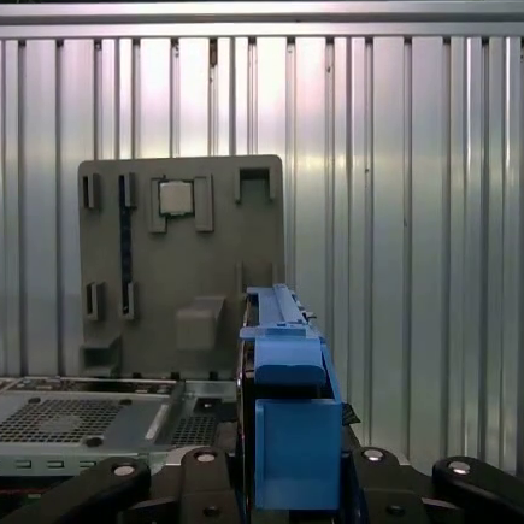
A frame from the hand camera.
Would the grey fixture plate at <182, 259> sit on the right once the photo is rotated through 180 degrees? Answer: Yes.
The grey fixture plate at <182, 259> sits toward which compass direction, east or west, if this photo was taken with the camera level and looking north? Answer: West.
